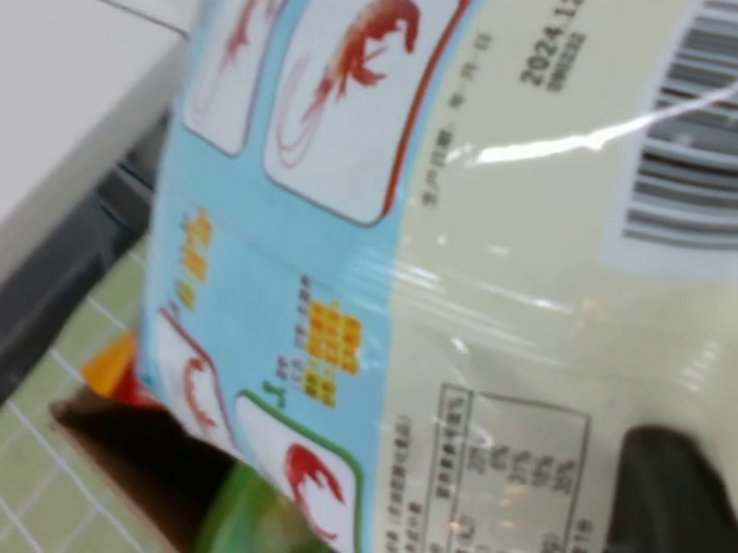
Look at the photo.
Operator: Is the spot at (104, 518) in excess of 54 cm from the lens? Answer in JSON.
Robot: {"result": false}
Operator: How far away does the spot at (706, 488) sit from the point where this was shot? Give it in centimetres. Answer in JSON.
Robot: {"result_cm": 9.9}
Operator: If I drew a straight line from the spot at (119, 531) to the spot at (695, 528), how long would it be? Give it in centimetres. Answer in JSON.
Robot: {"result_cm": 37.2}
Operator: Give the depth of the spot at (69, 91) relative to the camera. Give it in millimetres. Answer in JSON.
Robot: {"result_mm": 632}
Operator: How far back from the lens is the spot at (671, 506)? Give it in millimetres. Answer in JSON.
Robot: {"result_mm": 96}
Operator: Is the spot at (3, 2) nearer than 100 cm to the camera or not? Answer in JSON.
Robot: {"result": true}
